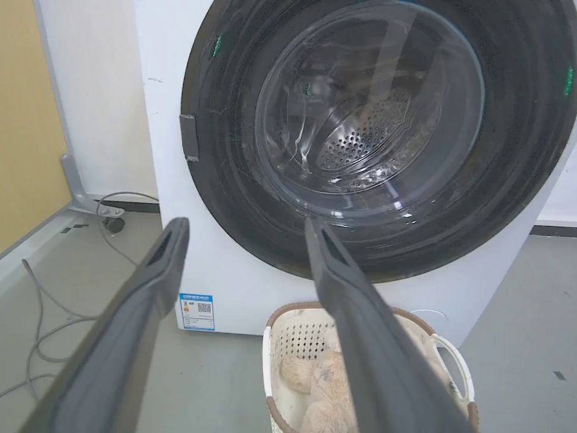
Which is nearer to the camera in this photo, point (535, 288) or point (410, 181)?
point (410, 181)

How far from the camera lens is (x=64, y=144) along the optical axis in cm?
90.2

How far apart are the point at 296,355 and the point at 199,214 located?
13.83 inches

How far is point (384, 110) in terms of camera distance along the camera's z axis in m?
0.463

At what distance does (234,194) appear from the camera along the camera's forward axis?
441 mm

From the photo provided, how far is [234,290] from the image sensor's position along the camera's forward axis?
575 millimetres

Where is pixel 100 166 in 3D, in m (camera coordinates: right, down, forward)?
(-0.687, -0.181, 0.993)

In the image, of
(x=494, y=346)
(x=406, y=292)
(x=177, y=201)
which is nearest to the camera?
(x=177, y=201)

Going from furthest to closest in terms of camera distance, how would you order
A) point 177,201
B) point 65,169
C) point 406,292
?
point 65,169, point 406,292, point 177,201

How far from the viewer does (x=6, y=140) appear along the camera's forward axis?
68.8 centimetres

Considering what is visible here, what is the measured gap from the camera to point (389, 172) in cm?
51.0

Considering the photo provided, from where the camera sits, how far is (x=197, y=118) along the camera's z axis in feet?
1.208

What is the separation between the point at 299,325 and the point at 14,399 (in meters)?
0.577

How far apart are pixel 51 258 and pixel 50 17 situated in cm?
73.3

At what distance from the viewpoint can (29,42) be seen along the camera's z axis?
708 mm

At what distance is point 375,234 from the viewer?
500 mm

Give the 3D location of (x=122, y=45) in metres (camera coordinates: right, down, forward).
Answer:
(-0.494, -0.512, 0.799)

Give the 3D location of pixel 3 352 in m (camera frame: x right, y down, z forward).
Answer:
(-0.636, 0.308, 0.570)

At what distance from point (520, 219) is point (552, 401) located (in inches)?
16.32

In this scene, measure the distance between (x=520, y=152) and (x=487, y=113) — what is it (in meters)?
0.068

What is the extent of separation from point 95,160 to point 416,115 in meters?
1.030

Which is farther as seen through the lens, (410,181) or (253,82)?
(410,181)

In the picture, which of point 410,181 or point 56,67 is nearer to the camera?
point 410,181
